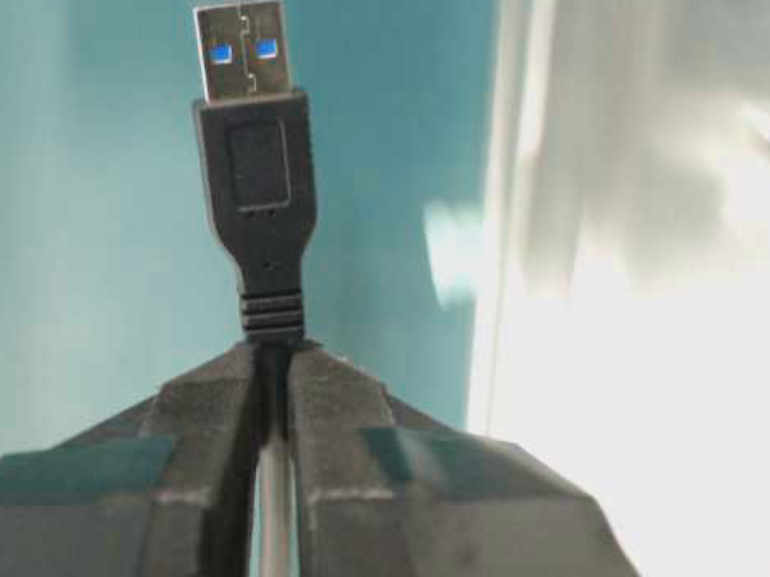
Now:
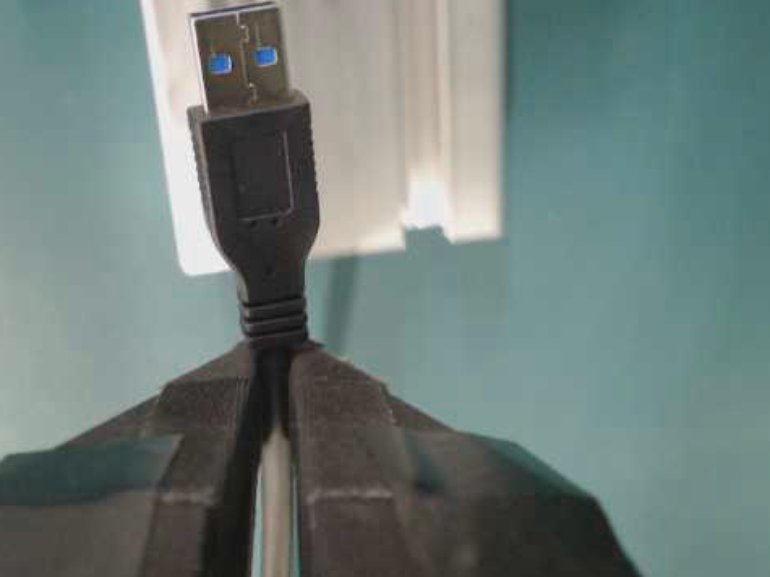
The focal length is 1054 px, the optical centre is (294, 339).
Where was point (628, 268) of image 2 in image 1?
out of view
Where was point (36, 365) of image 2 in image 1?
out of view
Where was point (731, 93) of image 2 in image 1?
out of view
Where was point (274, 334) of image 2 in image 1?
moved
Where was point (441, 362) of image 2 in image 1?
out of view
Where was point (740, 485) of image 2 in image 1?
out of view
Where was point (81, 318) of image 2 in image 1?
out of view
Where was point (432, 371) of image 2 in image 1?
out of view
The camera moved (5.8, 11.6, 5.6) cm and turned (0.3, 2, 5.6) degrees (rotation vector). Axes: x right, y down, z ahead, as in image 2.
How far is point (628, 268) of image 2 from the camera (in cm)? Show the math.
Match in image 1: out of view, so can't triangulate
Depth by eye ≈ 22.8 cm
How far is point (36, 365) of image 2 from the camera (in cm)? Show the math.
Match in image 1: out of view, so can't triangulate
Depth by eye ≈ 22.0 cm
